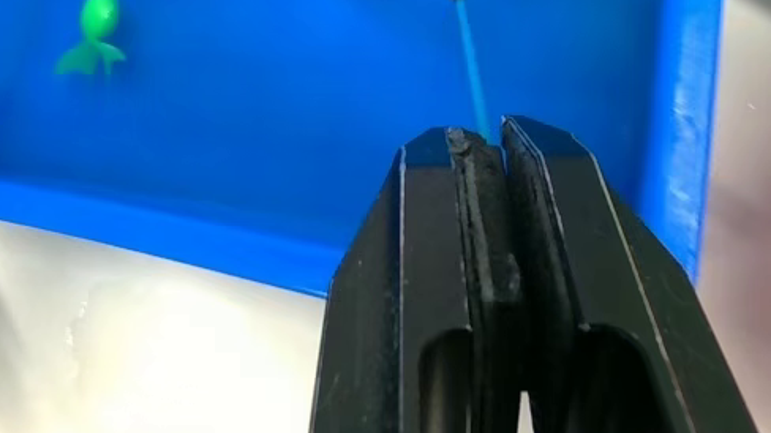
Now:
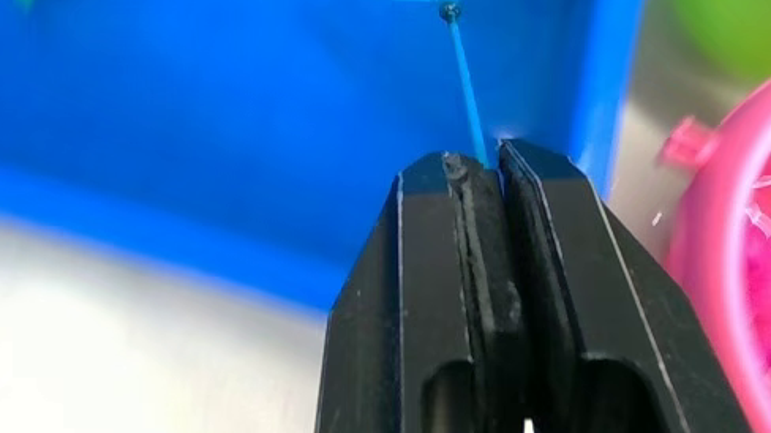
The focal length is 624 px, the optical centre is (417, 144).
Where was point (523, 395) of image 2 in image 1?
on the gripper
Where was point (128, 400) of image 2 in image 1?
[252, 430]
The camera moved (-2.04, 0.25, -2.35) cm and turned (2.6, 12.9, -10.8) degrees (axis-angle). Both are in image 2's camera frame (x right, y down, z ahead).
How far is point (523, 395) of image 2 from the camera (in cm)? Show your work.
In image 1: it moves with the camera, so can't triangulate
Estimated depth ≈ 6.3 cm
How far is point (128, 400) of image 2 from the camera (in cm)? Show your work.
In image 1: (252, 430)
Lens distortion: small
With the camera's turn undone = (252, 430) rotated by (-2.6, -12.9, 10.8) degrees = (21, 442)
Shift in x = 21 − 128 = -107 px
Pixels from centre = 21 − 417 = -396 px
Depth = (focal length × move right − pixels from centre × move ahead) ÷ shift = (624 × (-2.04) − (-396) × (-2.35)) ÷ (-107) = (-1272.96 − 930.6) ÷ (-107) = -2203.56 ÷ (-107) = 20.6 cm
